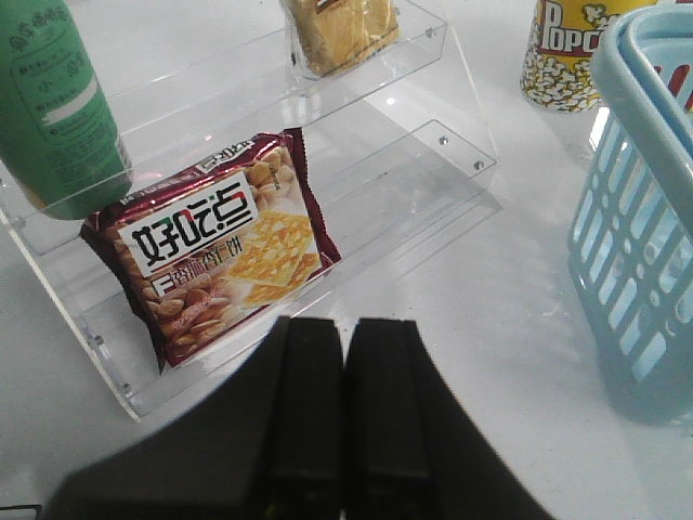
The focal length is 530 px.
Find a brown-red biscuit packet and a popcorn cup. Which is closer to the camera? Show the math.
Brown-red biscuit packet: at (230, 230), depth ≈ 32.9 cm
Popcorn cup: at (566, 31), depth ≈ 48.8 cm
Comparison: 32.9 < 48.8
Closer: brown-red biscuit packet
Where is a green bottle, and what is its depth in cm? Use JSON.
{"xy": [61, 148], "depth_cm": 28.7}
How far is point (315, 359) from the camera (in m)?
0.098
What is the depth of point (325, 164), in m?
0.504
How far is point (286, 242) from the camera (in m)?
0.362
